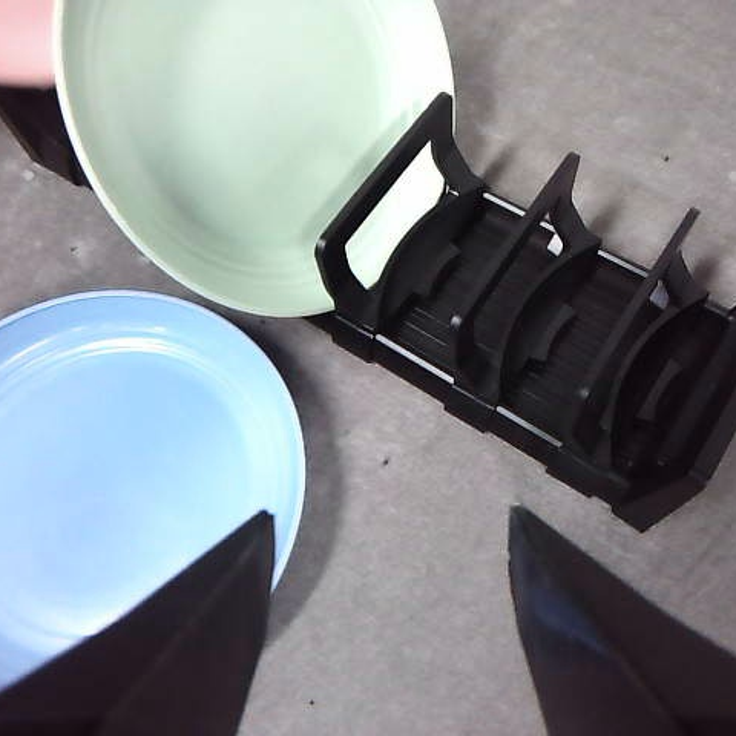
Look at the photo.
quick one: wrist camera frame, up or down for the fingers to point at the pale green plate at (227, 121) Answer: That's a move up.
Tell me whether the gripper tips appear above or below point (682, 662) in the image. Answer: In the image, the gripper tips are above point (682, 662).
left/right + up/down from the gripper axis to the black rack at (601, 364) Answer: Shift 8.1 centimetres right and 2.3 centimetres down.
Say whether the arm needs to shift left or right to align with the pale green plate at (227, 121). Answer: Easy: left.
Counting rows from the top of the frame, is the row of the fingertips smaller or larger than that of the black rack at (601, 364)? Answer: The row number is larger for the fingertips.
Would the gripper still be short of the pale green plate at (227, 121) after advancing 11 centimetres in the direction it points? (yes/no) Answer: Yes.
